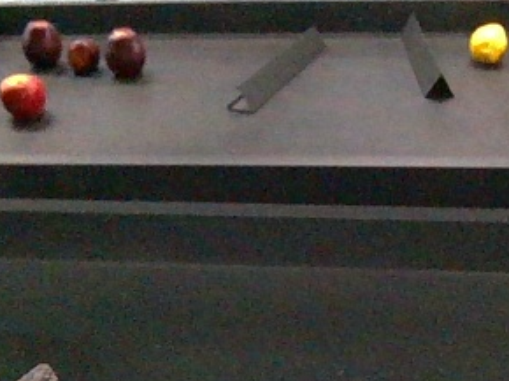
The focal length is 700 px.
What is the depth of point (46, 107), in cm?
118.0
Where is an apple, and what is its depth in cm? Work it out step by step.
Position in the image: (20, 92)
Opposite edges: (22, 74), (22, 122)
Size in pixels = 122 − 74 = 48 px
Actual size ≈ 7.7 cm
Depth = focal length × actual size ÷ size in pixels = 700 × 7.7 ÷ 48 = 112.3 cm
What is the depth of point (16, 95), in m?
1.125
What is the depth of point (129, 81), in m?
1.274
